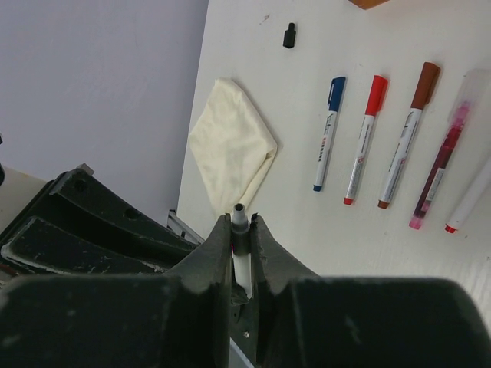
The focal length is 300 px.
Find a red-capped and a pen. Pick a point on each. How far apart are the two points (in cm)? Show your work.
Red-capped: pixel (379, 87), depth ≈ 30.7 cm
Pen: pixel (338, 82), depth ≈ 35.2 cm
Difference in the image plane ≈ 3.5 cm
Depth difference = 35.2 - 30.7 = 4.5 cm
Distance = √(difference in the image plane² + depth difference²) = √(3.5² + 4.5²) = 5.7 cm
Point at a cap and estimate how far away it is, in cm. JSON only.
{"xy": [430, 72], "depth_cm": 26.5}
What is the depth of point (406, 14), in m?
0.297
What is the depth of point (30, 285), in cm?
3.4
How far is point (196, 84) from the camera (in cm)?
73.1
